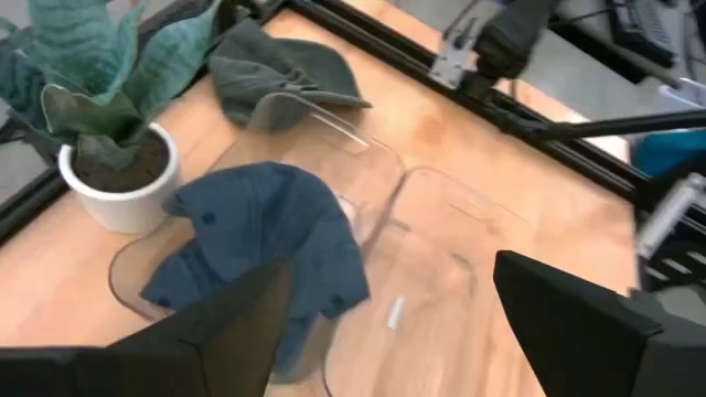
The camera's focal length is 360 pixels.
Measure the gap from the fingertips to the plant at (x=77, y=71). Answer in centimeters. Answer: 28.9 cm
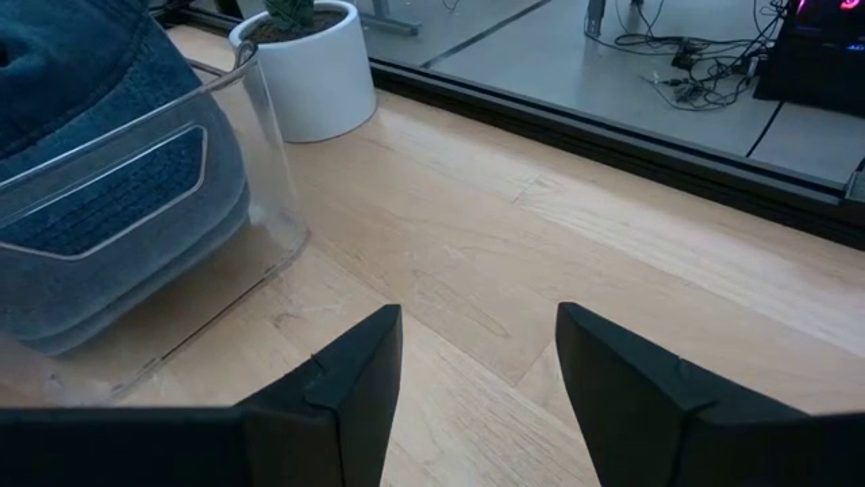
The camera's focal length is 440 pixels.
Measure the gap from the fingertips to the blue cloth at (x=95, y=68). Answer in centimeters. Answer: 22.3 cm
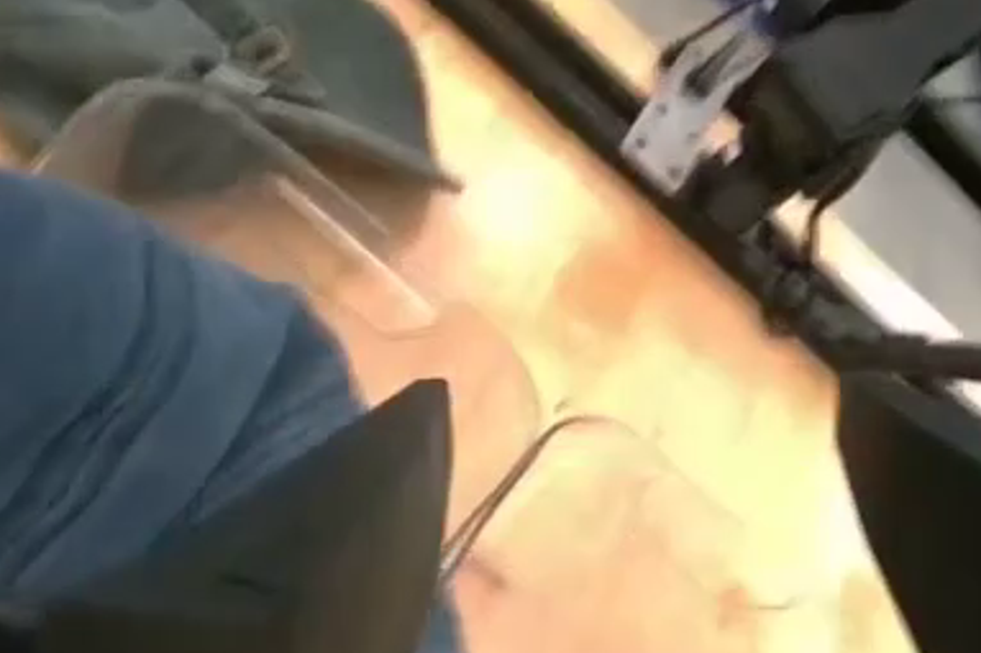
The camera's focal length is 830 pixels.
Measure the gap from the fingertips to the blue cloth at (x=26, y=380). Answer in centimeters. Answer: 12.3 cm
